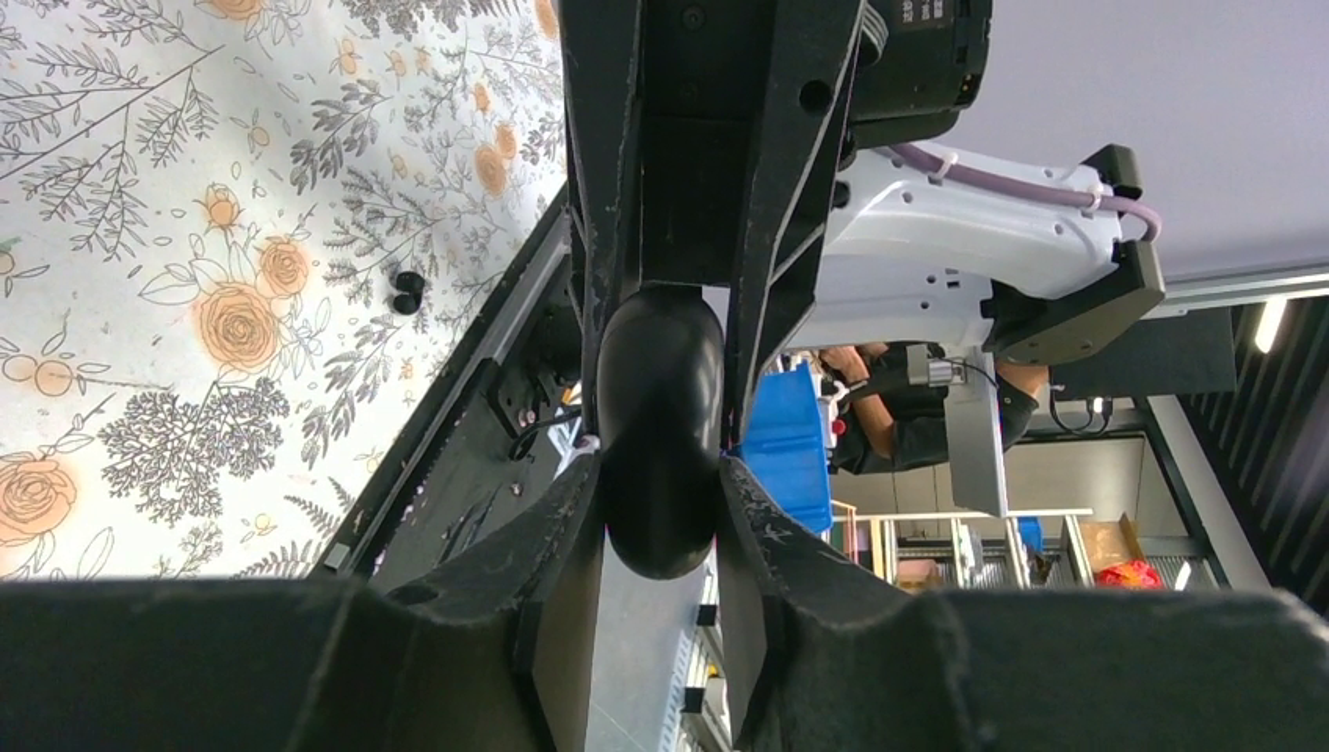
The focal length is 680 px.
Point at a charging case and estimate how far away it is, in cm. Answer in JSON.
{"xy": [659, 431], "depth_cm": 11.9}
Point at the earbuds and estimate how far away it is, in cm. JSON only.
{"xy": [408, 293], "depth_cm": 41.3}
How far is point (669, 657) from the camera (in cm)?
76.2
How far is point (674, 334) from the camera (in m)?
0.120
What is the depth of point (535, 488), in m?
0.532
